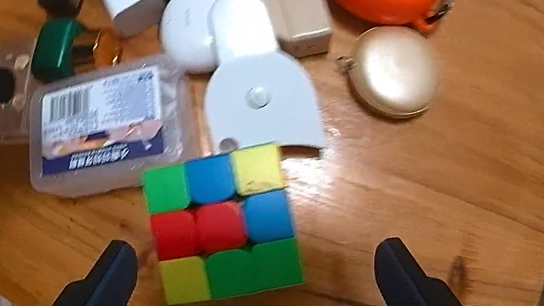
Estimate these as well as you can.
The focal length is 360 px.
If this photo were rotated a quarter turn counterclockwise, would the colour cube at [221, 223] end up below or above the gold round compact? below
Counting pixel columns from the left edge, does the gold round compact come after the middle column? yes
